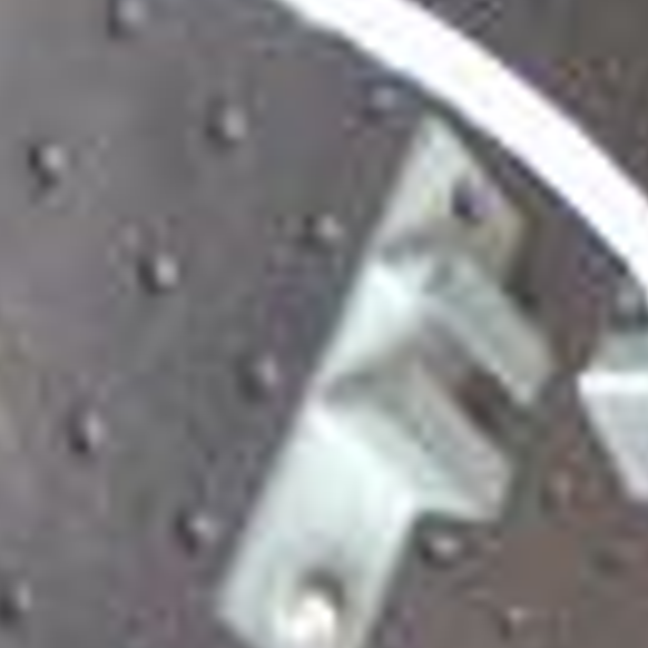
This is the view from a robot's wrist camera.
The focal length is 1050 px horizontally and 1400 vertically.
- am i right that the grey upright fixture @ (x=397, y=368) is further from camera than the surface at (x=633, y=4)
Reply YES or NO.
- NO
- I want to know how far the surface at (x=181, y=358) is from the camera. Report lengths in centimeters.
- 18.6 centimeters
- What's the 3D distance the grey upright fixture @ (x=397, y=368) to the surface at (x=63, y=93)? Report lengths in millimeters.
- 68 millimeters
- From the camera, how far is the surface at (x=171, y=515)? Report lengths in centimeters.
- 18.4 centimeters
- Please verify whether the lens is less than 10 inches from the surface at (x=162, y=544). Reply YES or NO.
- YES
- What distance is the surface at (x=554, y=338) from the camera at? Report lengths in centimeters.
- 23.3 centimeters
